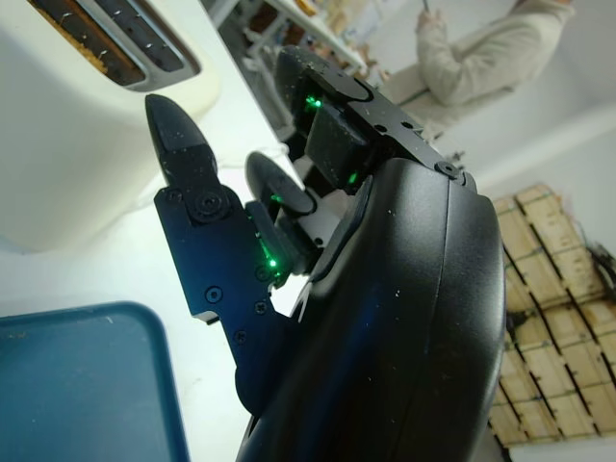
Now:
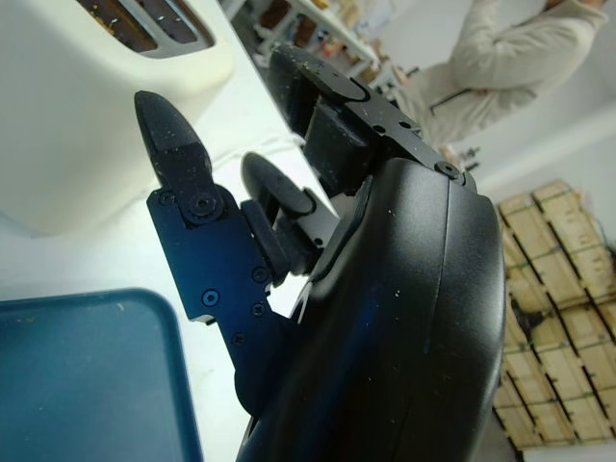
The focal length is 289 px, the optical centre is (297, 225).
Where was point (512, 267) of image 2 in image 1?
hidden
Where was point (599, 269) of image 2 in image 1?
[580, 270]
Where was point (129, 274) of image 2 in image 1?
[117, 287]
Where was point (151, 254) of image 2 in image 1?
[139, 267]
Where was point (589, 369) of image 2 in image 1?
[571, 367]
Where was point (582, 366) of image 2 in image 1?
[565, 364]
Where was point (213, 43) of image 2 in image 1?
[199, 70]
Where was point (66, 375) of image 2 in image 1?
[57, 388]
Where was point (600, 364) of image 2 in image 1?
[581, 362]
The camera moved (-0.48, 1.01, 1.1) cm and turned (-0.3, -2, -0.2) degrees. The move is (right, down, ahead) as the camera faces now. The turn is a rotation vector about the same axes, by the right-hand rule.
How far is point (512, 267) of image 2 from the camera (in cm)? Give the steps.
In image 1: hidden, so can't triangulate
Estimated depth ≈ 271.2 cm
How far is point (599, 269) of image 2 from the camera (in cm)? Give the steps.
In image 1: (580, 270)
Lens distortion: too large to triangulate
Estimated depth ≈ 231.7 cm
